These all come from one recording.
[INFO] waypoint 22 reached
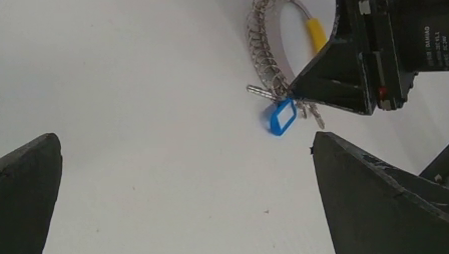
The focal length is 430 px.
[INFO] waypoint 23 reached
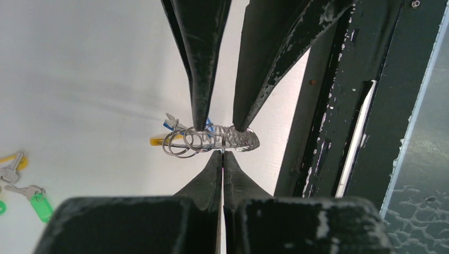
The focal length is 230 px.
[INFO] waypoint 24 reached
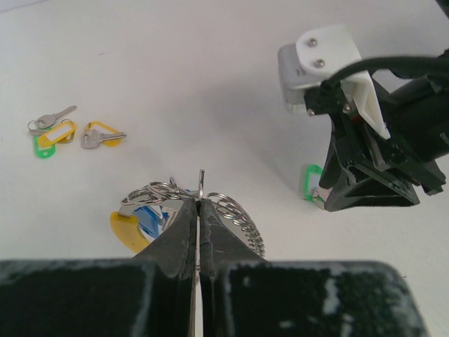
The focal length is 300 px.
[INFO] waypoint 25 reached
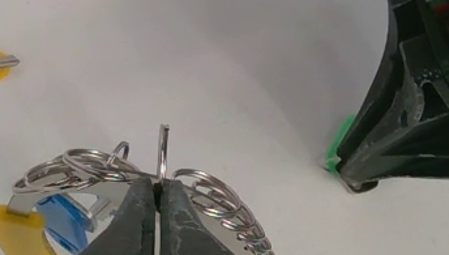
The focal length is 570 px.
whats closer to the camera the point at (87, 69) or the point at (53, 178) point at (53, 178)
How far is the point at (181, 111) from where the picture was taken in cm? 35.7
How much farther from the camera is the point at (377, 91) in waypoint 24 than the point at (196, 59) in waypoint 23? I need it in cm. 12.7
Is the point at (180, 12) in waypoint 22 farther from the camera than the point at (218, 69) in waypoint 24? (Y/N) N
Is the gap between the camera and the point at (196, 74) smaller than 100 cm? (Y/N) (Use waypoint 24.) Y
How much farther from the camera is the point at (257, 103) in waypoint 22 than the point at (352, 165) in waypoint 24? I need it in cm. 18.1
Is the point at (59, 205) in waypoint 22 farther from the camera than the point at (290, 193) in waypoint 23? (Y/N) N
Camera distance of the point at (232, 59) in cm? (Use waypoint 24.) 45.5
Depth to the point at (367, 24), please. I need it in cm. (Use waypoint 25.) 41.4
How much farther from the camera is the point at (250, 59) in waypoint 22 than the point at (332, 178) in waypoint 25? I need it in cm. 5.7
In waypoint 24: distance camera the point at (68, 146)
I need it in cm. 35.1
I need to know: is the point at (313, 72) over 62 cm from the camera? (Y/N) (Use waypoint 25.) N
